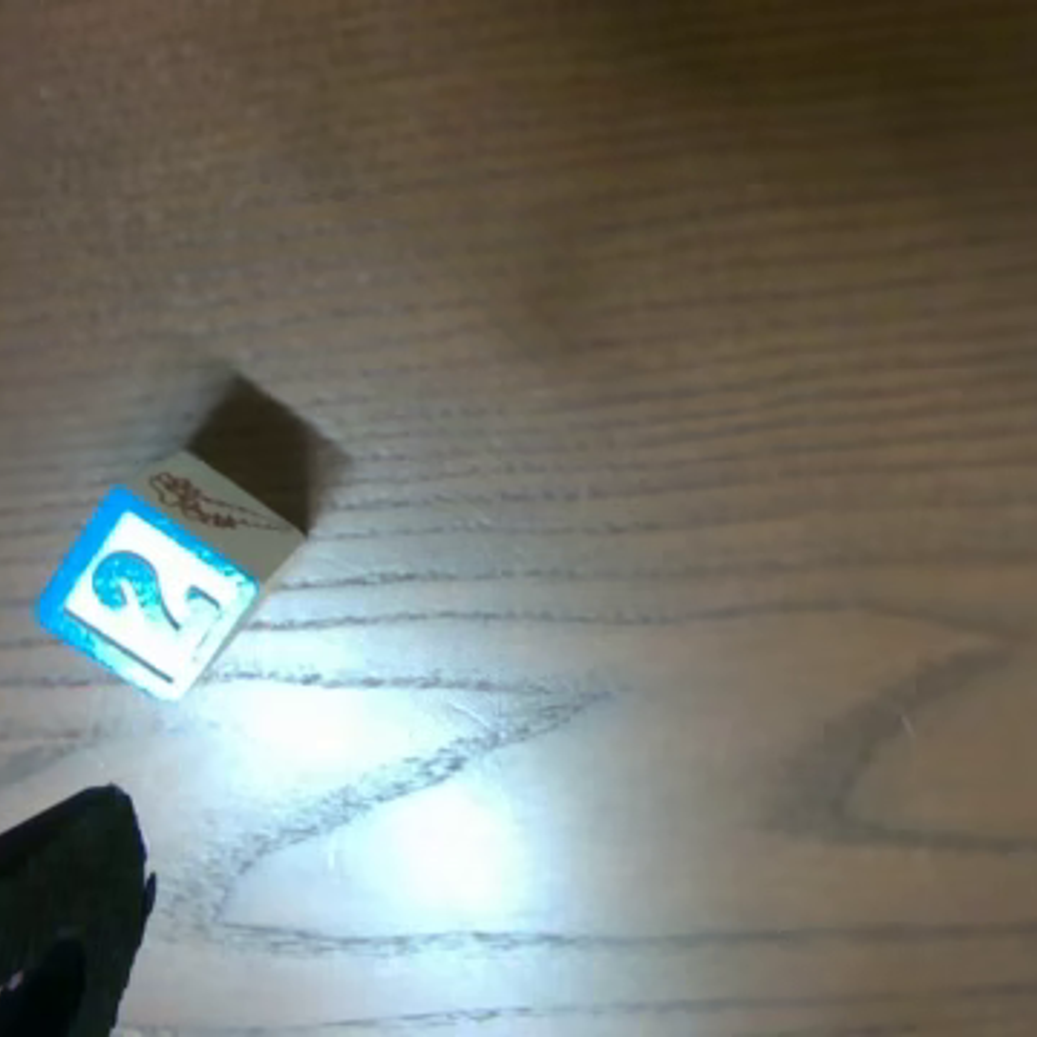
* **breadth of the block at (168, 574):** 3 centimetres
